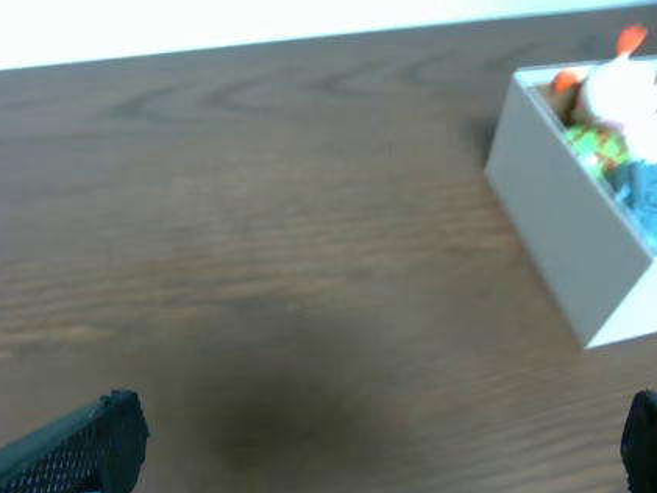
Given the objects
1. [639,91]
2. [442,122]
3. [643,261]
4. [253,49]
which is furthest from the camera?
[253,49]

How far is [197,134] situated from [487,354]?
32.3 centimetres

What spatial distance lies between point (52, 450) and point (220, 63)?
53.6 centimetres

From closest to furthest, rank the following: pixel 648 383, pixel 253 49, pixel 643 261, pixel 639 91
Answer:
pixel 643 261, pixel 648 383, pixel 639 91, pixel 253 49

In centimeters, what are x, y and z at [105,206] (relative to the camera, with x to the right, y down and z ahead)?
(-17.9, -3.2, 42.6)

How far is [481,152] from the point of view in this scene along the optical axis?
465 mm

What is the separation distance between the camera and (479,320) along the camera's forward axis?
1.152 feet

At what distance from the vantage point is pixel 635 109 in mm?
349

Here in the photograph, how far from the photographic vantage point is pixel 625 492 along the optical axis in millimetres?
276

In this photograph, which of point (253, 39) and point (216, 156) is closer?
point (216, 156)

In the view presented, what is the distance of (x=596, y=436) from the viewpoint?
29.7 cm

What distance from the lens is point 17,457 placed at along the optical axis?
72mm

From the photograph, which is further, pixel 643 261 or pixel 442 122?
pixel 442 122

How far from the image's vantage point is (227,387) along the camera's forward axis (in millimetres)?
325

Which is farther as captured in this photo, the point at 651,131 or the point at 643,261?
the point at 651,131

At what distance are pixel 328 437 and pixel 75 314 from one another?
0.635 ft

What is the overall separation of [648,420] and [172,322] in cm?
31.6

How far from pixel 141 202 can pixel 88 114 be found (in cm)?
13.8

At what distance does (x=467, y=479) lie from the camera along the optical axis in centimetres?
28.5

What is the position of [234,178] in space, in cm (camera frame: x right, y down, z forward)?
(-7.9, -5.9, 44.4)

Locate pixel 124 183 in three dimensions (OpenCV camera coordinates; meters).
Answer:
(-0.171, -0.054, 0.443)

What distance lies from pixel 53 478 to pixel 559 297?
0.344 metres

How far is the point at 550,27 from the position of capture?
0.614 metres
